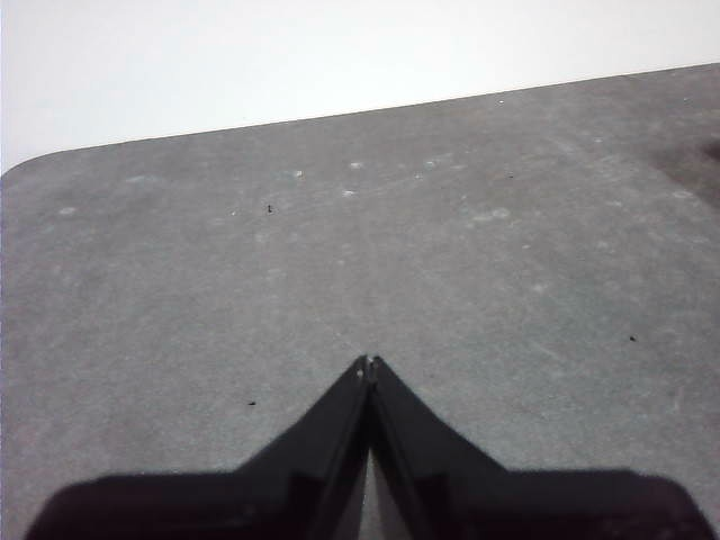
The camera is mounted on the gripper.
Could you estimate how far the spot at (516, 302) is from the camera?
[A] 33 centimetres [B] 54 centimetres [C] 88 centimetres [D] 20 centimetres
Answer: [A]
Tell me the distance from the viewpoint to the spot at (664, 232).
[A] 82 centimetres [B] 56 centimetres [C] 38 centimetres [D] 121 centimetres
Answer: [C]
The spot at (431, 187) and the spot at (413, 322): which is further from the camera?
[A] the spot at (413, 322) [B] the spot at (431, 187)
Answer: [B]
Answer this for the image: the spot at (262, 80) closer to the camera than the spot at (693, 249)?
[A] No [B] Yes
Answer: [A]
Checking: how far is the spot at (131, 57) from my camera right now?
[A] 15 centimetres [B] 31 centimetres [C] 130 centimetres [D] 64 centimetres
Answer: [D]
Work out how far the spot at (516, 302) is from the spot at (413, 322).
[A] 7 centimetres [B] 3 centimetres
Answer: [A]
